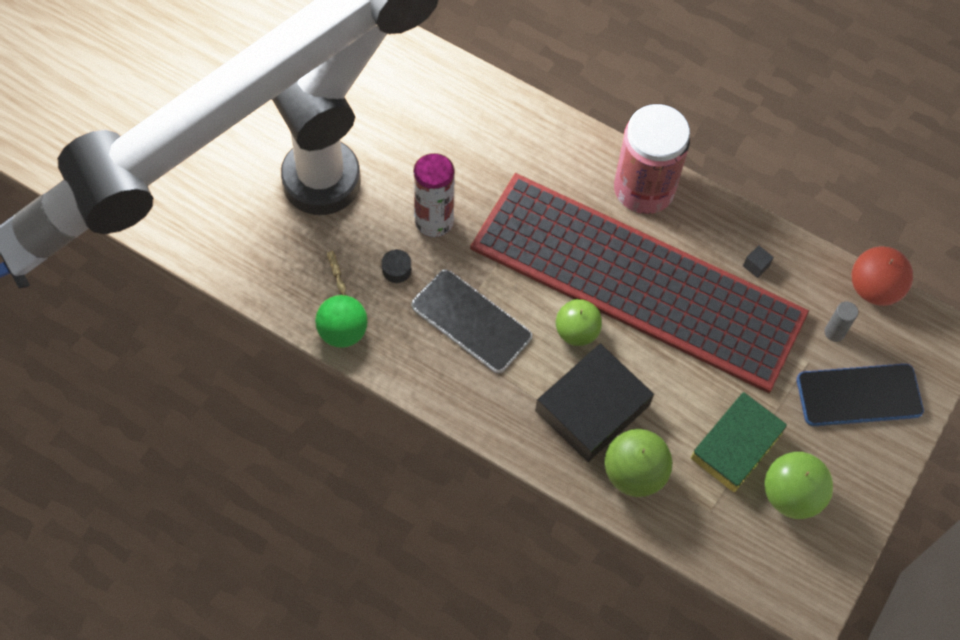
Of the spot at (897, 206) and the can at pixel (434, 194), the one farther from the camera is the spot at (897, 206).
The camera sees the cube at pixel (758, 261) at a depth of 186 cm.
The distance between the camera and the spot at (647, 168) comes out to 181 cm.
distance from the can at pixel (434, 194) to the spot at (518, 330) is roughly 21 cm
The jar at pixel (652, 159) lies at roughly 179 cm from the camera.
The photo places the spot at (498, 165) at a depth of 194 cm.
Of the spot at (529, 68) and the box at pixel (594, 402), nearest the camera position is the box at pixel (594, 402).
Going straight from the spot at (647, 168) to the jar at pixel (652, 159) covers 2 cm.
